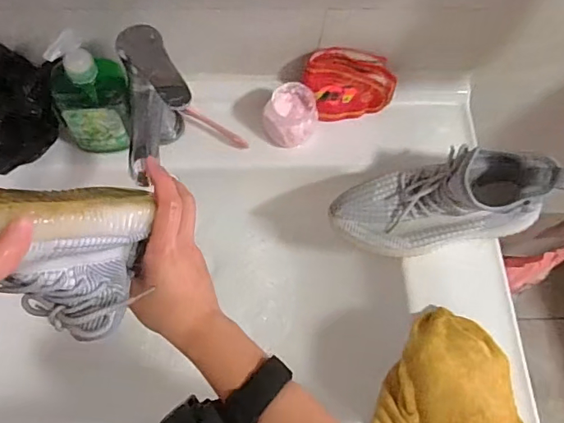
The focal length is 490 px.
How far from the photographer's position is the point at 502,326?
22.15 inches

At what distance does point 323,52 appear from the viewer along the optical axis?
59.8cm

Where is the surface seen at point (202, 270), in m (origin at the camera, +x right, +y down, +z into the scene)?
(-0.067, 0.050, 0.408)

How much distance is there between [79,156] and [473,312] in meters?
0.508

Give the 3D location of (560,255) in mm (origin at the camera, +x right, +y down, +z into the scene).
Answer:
(620, 100, 1142)

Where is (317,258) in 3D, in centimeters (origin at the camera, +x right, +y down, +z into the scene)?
(4.7, 6.4, 67.2)

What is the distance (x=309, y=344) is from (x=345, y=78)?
33.6 cm

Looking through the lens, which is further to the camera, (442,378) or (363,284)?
(363,284)

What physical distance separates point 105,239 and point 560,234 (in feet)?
3.977

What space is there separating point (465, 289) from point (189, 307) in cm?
36.0

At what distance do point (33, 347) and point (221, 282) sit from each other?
254mm

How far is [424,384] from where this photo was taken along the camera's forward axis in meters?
0.495

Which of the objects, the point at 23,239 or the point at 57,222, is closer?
the point at 23,239

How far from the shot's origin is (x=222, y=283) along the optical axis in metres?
0.689

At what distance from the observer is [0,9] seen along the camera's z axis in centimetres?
52.7

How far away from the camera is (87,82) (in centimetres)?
50.2

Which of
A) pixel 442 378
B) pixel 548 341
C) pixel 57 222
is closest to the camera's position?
pixel 57 222

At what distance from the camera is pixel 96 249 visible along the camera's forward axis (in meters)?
0.339

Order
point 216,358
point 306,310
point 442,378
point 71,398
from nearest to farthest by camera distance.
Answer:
point 216,358 < point 442,378 < point 71,398 < point 306,310

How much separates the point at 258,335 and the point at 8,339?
0.307 metres

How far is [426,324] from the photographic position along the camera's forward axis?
1.774 ft

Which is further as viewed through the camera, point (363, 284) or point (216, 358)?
point (363, 284)

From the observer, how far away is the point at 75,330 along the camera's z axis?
0.345 metres
